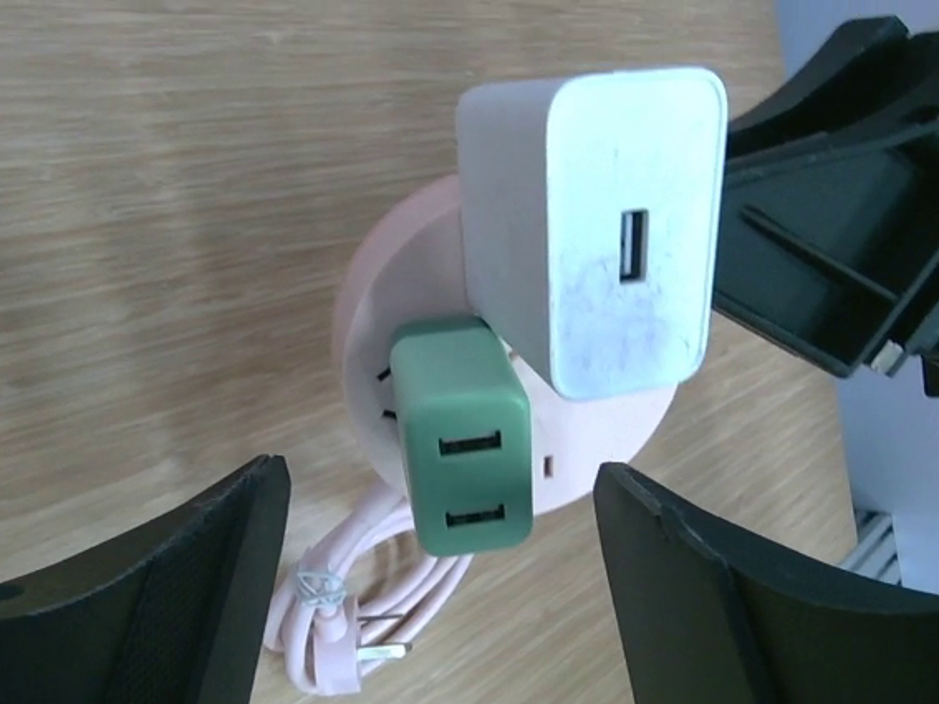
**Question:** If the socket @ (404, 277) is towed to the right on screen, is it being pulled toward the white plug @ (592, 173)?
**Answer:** yes

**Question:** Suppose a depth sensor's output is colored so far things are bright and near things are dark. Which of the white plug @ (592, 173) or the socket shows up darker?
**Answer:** the white plug

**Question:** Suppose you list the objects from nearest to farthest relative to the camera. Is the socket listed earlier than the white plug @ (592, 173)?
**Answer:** no

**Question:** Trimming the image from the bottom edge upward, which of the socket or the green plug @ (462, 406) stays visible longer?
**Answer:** the socket

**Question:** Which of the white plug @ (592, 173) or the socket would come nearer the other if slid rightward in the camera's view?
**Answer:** the socket

